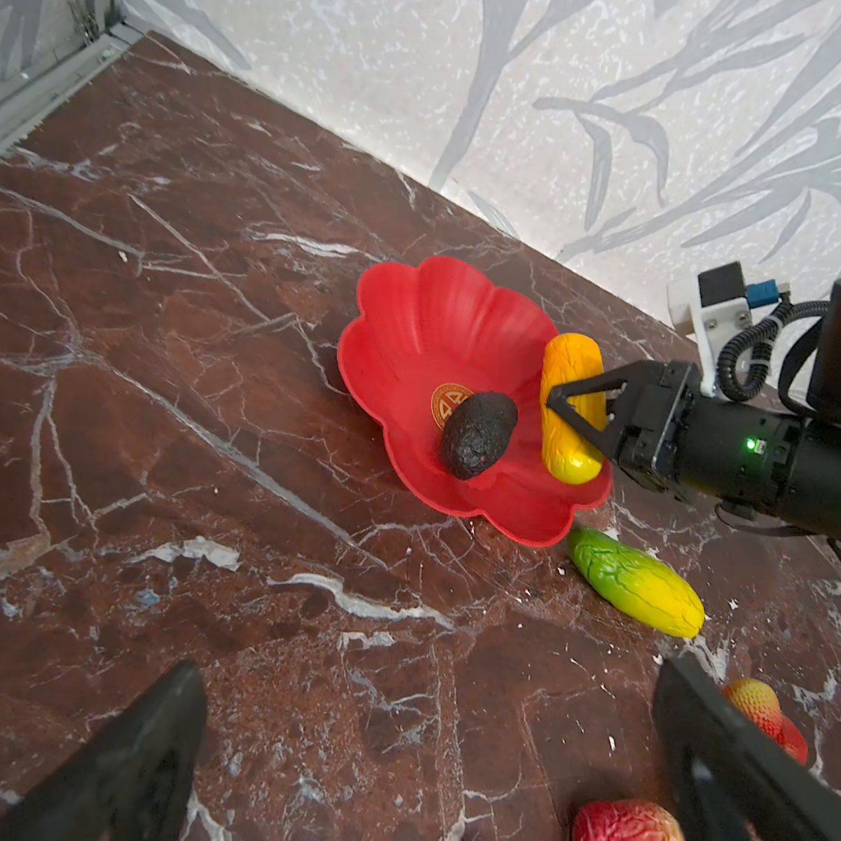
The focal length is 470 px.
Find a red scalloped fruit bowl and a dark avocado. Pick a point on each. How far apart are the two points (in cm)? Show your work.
Red scalloped fruit bowl: at (447, 337), depth ≈ 45.1 cm
Dark avocado: at (480, 425), depth ≈ 35.6 cm
Gap across the image ≈ 8.0 cm
Depth gap = 45.1 − 35.6 = 9.5 cm
Straight-line distance = √(gap across the image² + depth gap²) = √(8.0² + 9.5²) = 12.4 cm
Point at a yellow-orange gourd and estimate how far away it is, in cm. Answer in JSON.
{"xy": [573, 360], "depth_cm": 36.7}
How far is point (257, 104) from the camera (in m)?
0.503
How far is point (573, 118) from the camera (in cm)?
55.0
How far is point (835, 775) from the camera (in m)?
0.422
